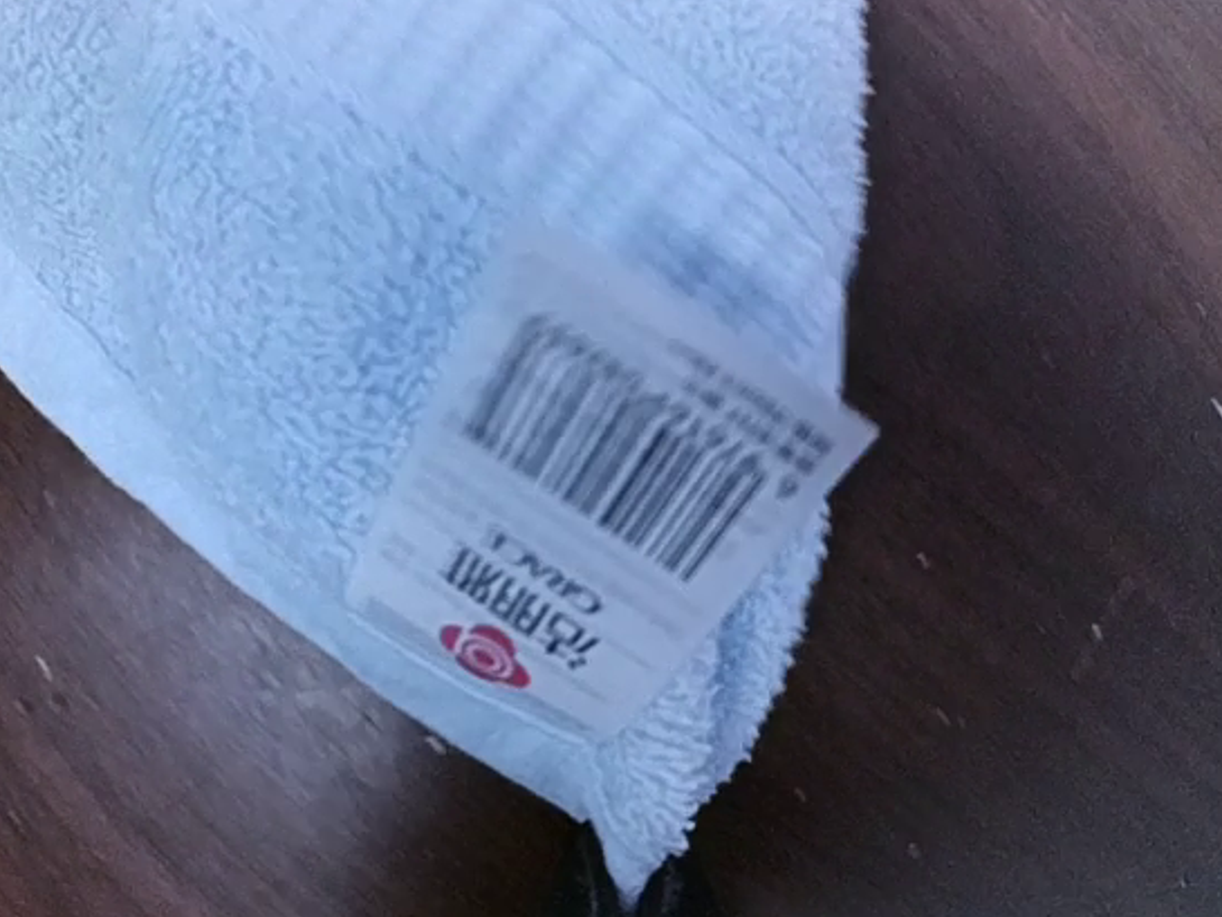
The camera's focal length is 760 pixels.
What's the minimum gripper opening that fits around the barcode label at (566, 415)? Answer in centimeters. approximately 1.5 cm
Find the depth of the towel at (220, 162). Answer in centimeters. approximately 8.2 cm
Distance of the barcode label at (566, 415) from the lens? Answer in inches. approximately 3.1 in
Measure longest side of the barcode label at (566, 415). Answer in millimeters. approximately 30 mm
